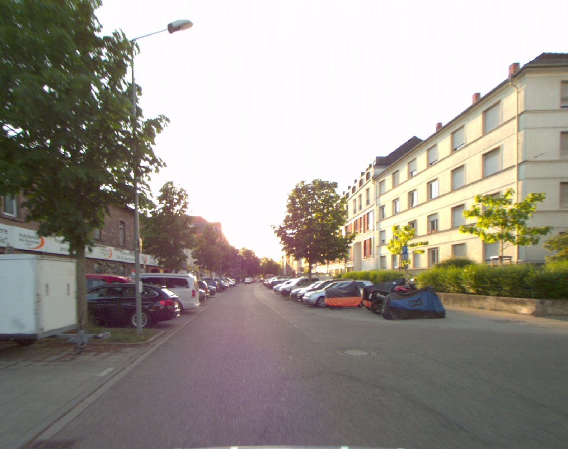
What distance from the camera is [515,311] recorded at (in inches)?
526

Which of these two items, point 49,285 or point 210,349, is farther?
point 210,349

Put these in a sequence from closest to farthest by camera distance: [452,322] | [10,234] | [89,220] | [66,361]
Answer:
1. [66,361]
2. [89,220]
3. [452,322]
4. [10,234]

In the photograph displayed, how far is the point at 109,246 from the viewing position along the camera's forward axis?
2329cm

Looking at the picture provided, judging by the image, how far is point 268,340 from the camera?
8.32m

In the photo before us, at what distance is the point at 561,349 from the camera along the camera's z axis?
7884 millimetres

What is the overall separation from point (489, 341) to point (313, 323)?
17.8 feet

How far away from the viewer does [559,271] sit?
13154 millimetres

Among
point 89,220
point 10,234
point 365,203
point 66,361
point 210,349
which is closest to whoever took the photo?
point 66,361

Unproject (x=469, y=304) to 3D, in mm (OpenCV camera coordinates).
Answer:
(8174, 3731, 15810)

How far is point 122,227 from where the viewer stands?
2668 cm

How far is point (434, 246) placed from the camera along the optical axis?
3166cm

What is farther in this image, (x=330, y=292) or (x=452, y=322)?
(x=330, y=292)

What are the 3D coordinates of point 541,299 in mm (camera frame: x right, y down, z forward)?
(8847, 2749, 12723)

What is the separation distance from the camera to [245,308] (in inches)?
745

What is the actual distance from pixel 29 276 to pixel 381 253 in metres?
40.3

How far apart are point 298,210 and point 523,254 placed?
14.0 meters

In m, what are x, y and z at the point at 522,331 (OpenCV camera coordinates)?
(7.06, 3.30, 10.66)

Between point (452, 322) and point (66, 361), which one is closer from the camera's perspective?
point (66, 361)

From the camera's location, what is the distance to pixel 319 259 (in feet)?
78.8

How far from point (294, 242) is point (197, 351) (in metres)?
17.8

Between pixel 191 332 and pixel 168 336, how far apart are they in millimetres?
1006

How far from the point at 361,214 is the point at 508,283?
1448 inches
